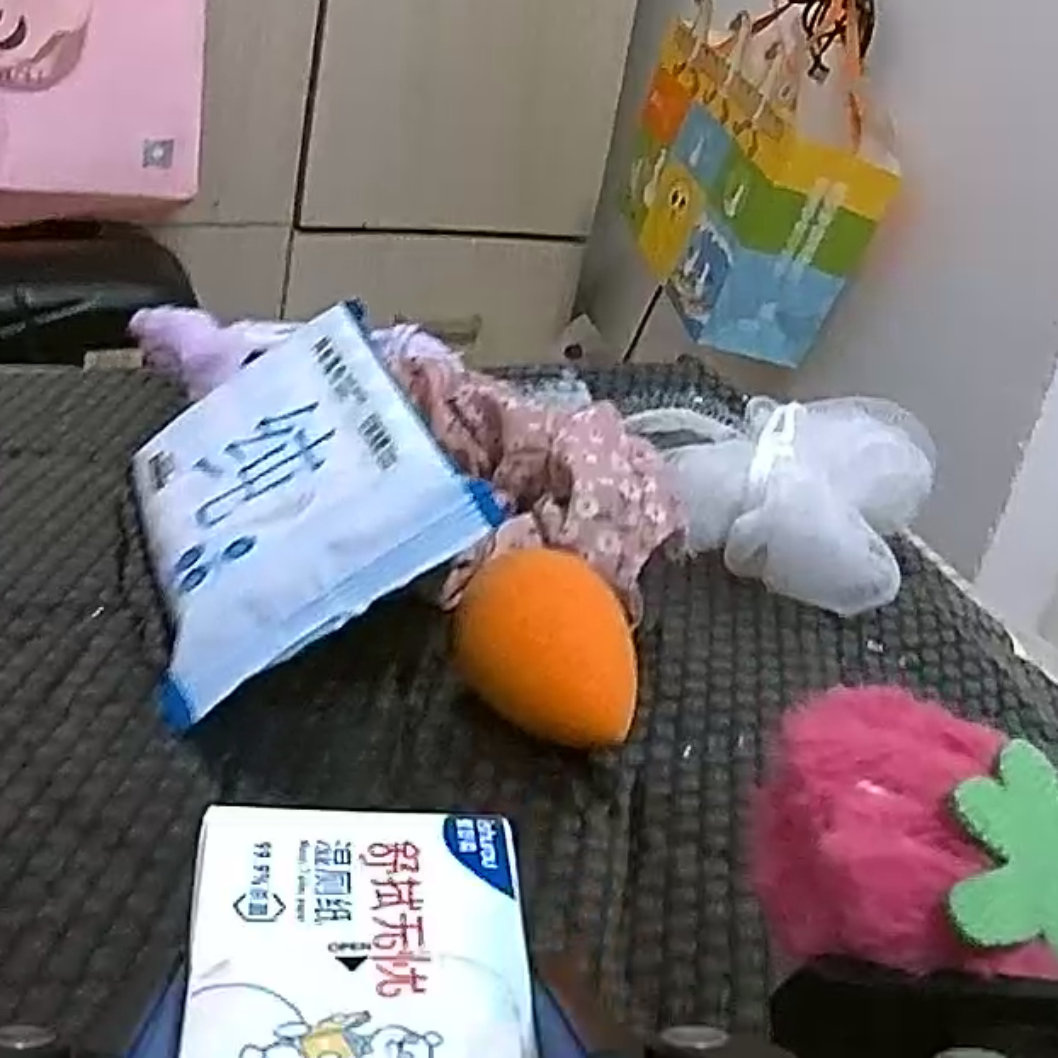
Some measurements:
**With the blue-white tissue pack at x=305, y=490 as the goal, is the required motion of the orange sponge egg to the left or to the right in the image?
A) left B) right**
A)

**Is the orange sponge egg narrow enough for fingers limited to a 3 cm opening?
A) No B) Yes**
A)

